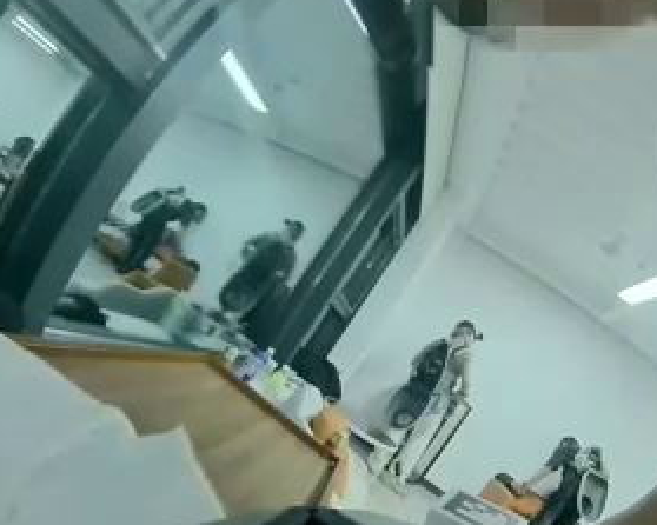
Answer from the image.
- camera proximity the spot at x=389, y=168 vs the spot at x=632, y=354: the spot at x=389, y=168
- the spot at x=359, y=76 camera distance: 6.4 ft
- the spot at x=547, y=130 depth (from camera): 8.4 ft
